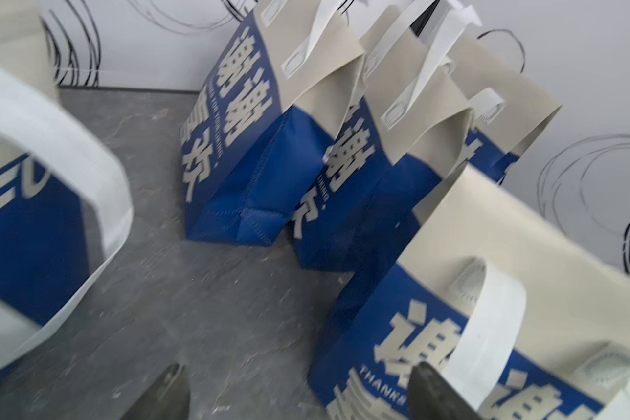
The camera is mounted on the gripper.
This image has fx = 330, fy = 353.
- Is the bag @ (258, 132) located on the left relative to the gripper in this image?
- Yep
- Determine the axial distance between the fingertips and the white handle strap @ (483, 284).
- Roughly 8.6 cm
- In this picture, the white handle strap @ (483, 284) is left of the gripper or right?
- Right
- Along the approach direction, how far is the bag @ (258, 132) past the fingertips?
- Roughly 22.4 cm
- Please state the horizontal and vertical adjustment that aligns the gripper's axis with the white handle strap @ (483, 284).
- Right: 11.0 cm; down: 4.4 cm
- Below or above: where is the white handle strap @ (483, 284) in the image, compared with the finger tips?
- Above
